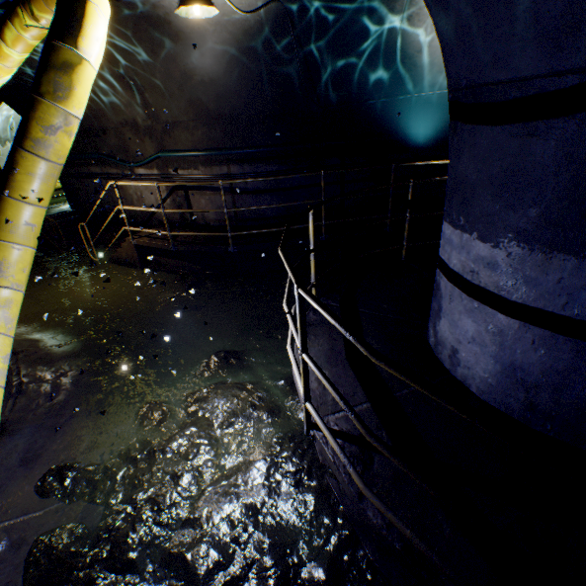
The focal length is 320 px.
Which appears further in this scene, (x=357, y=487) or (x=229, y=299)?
(x=229, y=299)

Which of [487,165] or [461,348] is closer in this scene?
[487,165]

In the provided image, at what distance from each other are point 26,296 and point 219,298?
4296 mm

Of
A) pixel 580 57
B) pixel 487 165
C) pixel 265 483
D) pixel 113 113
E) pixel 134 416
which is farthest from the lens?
pixel 113 113

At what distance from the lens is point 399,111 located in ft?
22.1

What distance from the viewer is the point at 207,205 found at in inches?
291

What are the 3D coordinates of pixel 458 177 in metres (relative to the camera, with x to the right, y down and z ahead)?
(1.24, -0.88, 2.38)

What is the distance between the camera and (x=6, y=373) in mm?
2892

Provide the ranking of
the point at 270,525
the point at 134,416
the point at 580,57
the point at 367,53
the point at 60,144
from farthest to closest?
the point at 367,53, the point at 134,416, the point at 60,144, the point at 270,525, the point at 580,57

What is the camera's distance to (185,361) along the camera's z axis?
479cm

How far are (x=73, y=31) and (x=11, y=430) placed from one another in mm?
3954

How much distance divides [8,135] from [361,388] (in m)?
21.0

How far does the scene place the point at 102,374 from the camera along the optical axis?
14.5ft

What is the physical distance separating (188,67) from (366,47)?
3.25 meters

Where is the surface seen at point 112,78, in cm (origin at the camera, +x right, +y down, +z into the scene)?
(-367, -435, 629)

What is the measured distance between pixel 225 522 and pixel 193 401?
1.43 metres

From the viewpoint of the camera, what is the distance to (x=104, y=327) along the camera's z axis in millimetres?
5513

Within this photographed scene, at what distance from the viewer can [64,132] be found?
3.02m

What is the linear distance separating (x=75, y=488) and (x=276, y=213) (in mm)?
5947

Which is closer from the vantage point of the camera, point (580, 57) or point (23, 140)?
point (580, 57)

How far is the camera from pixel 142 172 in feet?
25.9

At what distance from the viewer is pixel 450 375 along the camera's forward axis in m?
2.88

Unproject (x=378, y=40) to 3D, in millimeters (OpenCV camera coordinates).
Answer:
(1541, -4551, 5602)
